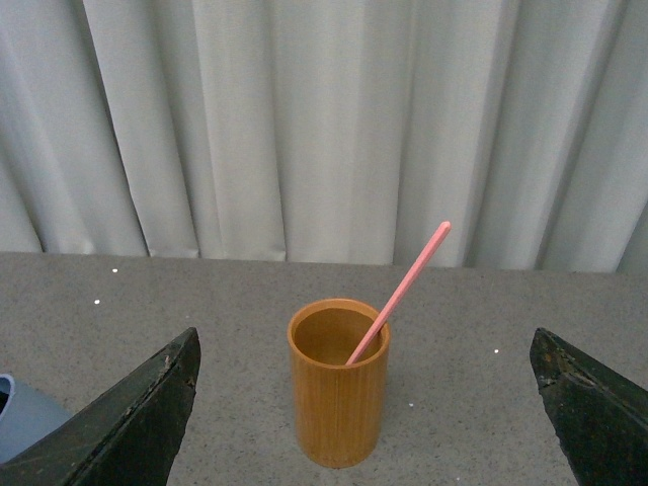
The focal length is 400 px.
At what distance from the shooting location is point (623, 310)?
542 mm

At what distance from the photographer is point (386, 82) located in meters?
0.501

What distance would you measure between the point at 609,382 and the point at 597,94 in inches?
23.84

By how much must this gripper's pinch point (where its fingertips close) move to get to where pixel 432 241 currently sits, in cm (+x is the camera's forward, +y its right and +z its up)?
(20.3, 7.4, 2.8)

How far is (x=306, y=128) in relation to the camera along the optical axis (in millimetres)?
554

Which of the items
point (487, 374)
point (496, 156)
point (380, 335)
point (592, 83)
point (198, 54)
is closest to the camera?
point (380, 335)

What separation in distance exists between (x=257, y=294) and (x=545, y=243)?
468mm

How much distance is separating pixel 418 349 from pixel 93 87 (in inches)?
21.07

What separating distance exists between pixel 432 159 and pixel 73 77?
1.609ft

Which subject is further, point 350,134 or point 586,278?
point 586,278

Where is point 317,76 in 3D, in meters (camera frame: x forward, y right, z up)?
(0.515, -0.009, 0.221)

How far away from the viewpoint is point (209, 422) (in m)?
0.395

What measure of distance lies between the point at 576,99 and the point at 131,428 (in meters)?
0.605

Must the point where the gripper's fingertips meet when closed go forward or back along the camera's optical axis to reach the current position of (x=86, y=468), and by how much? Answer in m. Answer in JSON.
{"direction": "back", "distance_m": 0.040}

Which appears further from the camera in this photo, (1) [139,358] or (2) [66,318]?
(2) [66,318]

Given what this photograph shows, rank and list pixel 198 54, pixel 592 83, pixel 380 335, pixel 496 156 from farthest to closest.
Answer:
pixel 496 156, pixel 592 83, pixel 198 54, pixel 380 335

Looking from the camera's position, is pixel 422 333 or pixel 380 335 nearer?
pixel 380 335

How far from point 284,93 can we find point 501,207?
1.211 ft

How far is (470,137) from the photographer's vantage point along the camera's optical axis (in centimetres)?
53.5

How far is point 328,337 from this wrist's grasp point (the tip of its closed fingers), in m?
0.276

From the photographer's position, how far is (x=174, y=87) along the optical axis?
1.764 ft

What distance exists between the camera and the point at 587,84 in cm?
50.1

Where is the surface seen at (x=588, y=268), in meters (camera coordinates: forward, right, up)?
(0.641, 0.424, -0.033)

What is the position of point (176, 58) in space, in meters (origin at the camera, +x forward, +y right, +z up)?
(0.519, -0.192, 0.247)

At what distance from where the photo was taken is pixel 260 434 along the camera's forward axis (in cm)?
38.4

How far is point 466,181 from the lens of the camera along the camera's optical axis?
22.25 inches

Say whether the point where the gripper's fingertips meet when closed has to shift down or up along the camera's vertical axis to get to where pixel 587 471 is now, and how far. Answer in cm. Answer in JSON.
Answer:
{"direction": "down", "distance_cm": 2.3}
